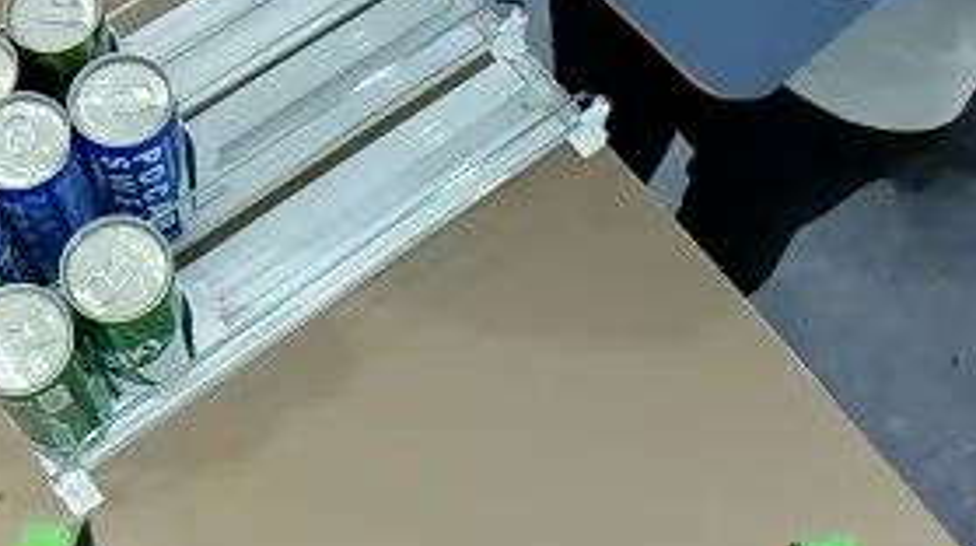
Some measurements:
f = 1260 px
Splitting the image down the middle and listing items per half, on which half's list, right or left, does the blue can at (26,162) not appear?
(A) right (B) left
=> A
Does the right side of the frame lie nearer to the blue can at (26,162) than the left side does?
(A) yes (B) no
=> B
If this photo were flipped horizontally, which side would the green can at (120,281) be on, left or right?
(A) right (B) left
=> A
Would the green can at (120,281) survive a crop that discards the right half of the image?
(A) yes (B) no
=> A
